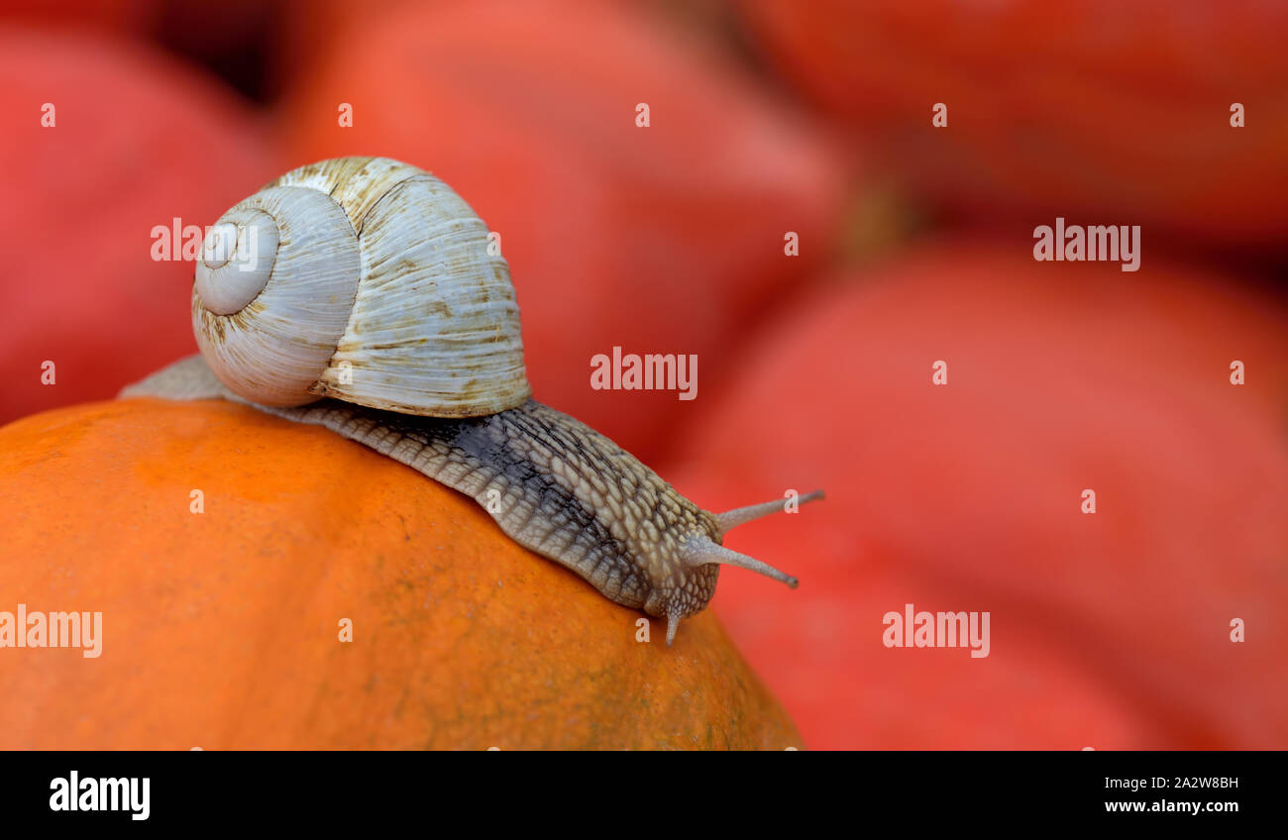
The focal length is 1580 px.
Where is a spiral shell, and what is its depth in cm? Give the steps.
Pixel: (360, 294)
Endpoints: (200, 261), (519, 330)
Apparent size = sqrt((519 - 200)^2 + (330 - 261)^2) = 326 px
True size: about 3.9 cm
Distance from the camera = focal length * true size / apparent size = 1580 * 3.9 / 326 = 18.9 cm
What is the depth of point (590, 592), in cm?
18.9
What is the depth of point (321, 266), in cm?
18.8
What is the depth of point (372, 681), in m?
0.167
